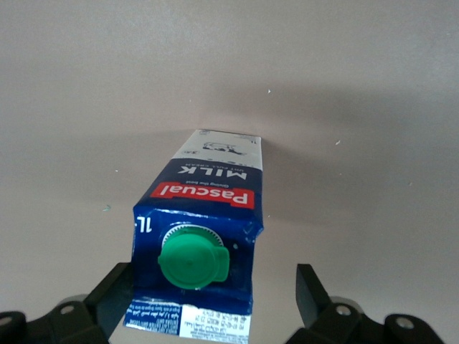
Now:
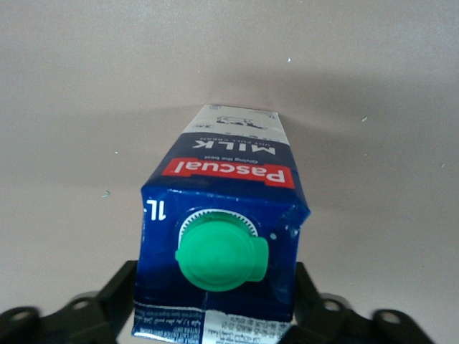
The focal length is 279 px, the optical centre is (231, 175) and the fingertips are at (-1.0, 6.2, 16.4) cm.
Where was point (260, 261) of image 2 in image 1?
[223, 265]
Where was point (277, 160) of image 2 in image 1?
[246, 184]
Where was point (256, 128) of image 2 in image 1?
[236, 154]
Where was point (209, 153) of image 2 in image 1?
[190, 177]
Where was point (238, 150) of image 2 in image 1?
[215, 175]
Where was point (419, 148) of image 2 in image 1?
[388, 168]
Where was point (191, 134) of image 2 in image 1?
[179, 160]
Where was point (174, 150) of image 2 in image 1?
[163, 174]
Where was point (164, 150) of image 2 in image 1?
[160, 169]
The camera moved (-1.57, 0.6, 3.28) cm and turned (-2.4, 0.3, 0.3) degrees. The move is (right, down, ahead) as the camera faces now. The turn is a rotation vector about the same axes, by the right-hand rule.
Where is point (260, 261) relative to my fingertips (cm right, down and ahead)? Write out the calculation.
Match in image 1: (223, 265)
Lens distortion: small
With the camera's turn undone = (223, 265) rotated by (2.4, -0.3, -0.3) degrees = (222, 252)
Shift in x = 222 - 260 = -38 px
Pixels from centre = 222 - 231 = -9 px
Depth = (focal length * move right - pixels from centre * move ahead) / shift = (279 * (-1.57) - (-9) * 3.28) / (-38) = (-438.03 - (-29.52)) / (-38) = -408.51 / (-38) = 10.8 cm
Right of the camera = (x - centre x) * depth / focal length = (260 - 231) * 10.8 / 279 = 1.1 cm
Down from the camera = (y - centre y) * depth / focal length = (261 - 175) * 10.8 / 279 = 3.3 cm
Offset = (right, down, depth) - fingertips = (1.1, 3.3, 10.8) - (-1.0, 6.2, 16.4) = (2.1, -2.9, -5.6) cm
Is that point where the fingertips would close? no
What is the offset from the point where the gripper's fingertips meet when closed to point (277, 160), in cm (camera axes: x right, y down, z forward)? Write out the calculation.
Match in image 1: (246, 184)
Lens distortion: small
With the camera's turn undone = (246, 184) rotated by (2.4, -0.3, -0.3) degrees = (245, 172)
Shift in x = 245 - 277 = -32 px
Pixels from centre = 245 - 231 = 14 px
Depth = (focal length * move right - pixels from centre * move ahead) / shift = (279 * (-1.57) - 14 * 3.28) / (-32) = (-438.03 - 45.92) / (-32) = -483.95 / (-32) = 15.1 cm
Right of the camera = (x - centre x) * depth / focal length = (277 - 231) * 15.1 / 279 = 2.5 cm
Down from the camera = (y - centre y) * depth / focal length = (160 - 175) * 15.1 / 279 = -0.8 cm
Offset = (right, down, depth) - fingertips = (2.5, -0.8, 15.1) - (-1.0, 6.2, 16.4) = (3.5, -7.0, -1.3) cm
Is that point where the fingertips would close? no
